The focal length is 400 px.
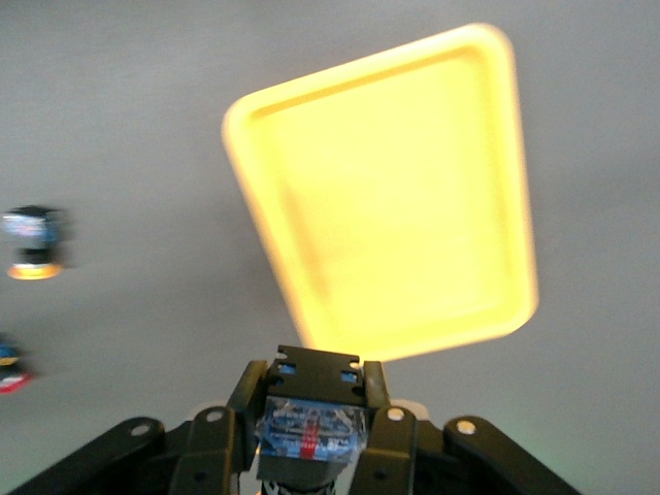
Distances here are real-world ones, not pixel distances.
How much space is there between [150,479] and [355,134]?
356mm

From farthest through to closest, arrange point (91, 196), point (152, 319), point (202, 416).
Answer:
1. point (152, 319)
2. point (91, 196)
3. point (202, 416)

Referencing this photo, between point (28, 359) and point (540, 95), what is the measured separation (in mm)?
707

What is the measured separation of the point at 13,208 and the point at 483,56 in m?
0.52

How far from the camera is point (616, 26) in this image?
14.25 inches

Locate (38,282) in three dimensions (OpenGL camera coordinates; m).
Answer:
(-0.364, -0.041, -0.489)

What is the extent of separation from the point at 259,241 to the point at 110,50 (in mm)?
238

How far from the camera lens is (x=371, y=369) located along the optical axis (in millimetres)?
149

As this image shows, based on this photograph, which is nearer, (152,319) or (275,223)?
(275,223)

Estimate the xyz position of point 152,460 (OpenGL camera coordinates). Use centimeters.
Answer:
(-4.8, -5.7, -10.6)

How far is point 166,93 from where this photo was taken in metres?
0.39

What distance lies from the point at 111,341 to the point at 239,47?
40.4 cm

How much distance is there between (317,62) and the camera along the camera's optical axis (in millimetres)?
379

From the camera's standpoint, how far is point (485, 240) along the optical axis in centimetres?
45.1

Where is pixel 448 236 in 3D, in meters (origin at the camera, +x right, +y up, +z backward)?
(0.130, 0.014, -0.450)

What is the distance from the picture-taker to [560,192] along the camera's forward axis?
428 millimetres

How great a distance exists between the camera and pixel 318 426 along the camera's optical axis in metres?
0.12

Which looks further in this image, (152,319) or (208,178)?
(152,319)

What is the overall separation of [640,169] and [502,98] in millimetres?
183

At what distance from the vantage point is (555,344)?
20.18 inches

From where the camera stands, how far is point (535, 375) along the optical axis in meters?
0.53

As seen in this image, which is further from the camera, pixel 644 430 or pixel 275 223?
pixel 644 430

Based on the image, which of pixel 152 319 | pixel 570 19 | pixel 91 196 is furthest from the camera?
pixel 152 319
